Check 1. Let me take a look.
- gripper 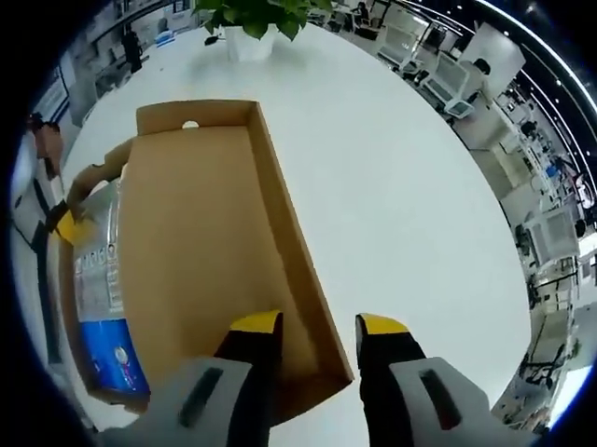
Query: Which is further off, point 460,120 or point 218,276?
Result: point 460,120
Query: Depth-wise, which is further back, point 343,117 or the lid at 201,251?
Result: point 343,117
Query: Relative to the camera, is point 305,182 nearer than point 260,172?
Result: no
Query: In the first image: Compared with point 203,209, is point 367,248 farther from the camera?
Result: yes
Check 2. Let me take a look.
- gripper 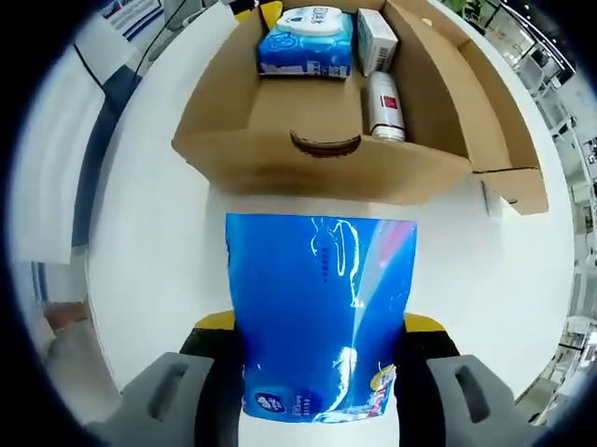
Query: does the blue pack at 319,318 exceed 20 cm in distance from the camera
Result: no
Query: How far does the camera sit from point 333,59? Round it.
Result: 14 cm
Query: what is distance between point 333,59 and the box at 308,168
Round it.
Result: 14 cm
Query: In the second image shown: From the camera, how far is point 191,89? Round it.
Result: 18 cm
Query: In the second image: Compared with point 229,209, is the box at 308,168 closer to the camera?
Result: yes
